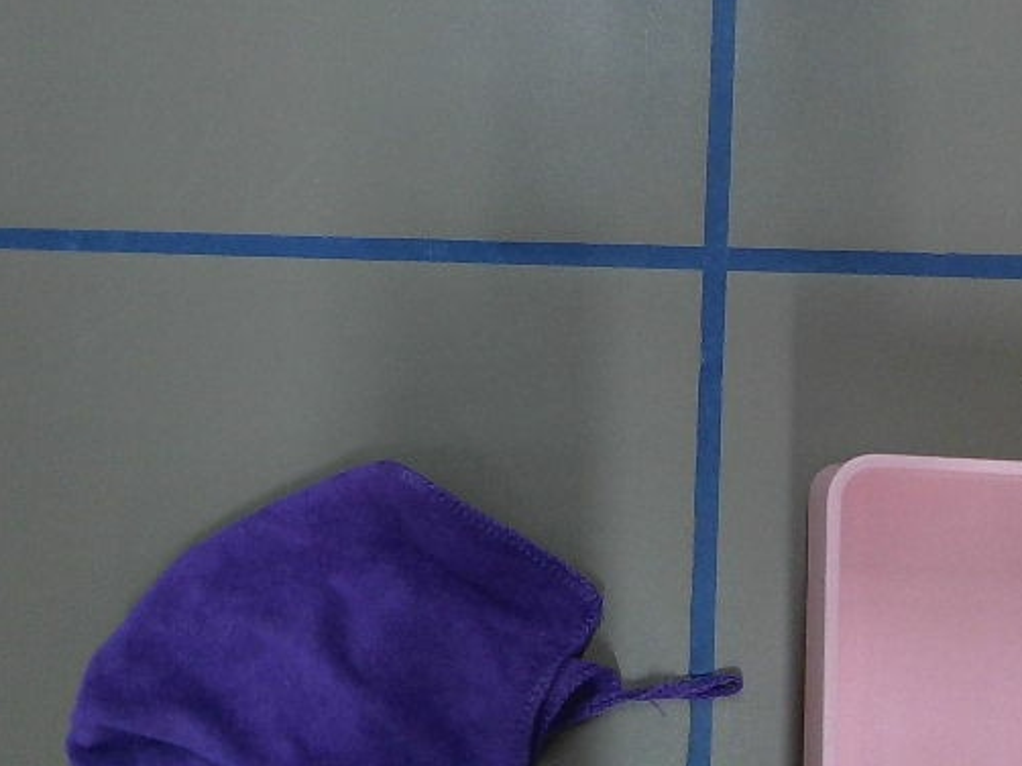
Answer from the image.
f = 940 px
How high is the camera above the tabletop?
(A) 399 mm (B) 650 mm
A
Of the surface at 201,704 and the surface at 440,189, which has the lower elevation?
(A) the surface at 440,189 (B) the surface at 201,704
A
